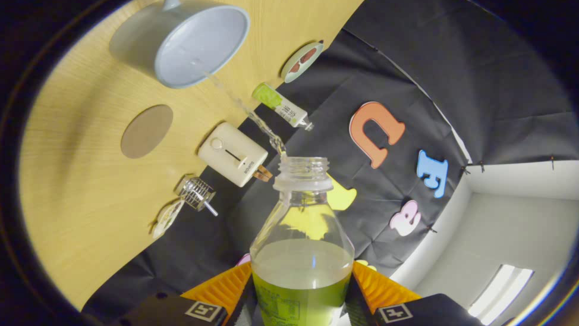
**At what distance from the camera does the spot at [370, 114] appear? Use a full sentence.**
The camera is separated from the spot at [370, 114] by 83.8 centimeters.

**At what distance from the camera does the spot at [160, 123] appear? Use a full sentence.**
The camera is separated from the spot at [160, 123] by 27.7 centimeters.

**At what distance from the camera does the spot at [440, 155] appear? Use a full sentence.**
The camera is separated from the spot at [440, 155] by 93.5 centimeters.

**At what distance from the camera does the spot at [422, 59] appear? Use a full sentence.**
The camera is separated from the spot at [422, 59] by 61.7 centimeters.

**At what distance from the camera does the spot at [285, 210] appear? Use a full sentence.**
The camera is separated from the spot at [285, 210] by 10.0 centimeters.

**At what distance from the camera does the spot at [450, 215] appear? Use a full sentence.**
The camera is separated from the spot at [450, 215] by 96.9 centimeters.

